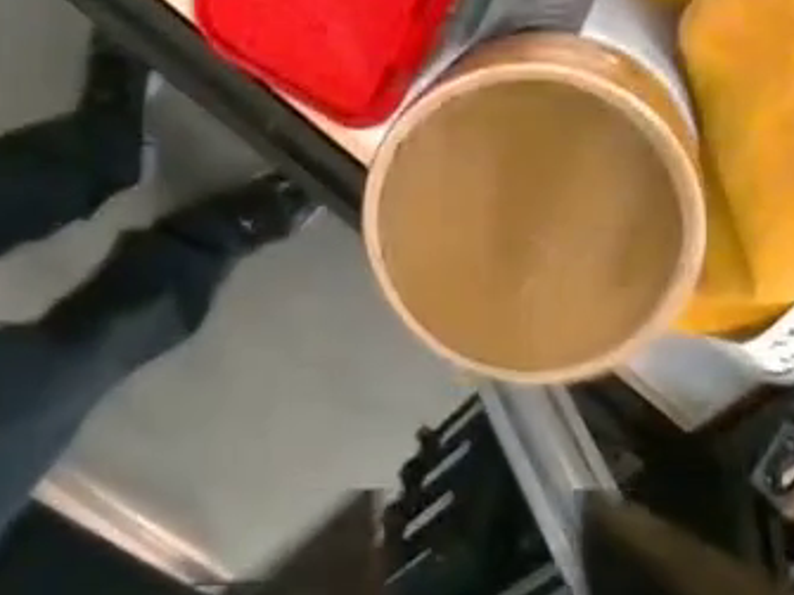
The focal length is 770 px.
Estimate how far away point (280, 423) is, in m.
1.444
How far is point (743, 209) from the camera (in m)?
0.173
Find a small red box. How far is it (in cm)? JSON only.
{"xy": [325, 22], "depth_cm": 15.2}
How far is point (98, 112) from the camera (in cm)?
108.3
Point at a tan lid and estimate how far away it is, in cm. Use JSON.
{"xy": [532, 188], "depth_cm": 13.4}
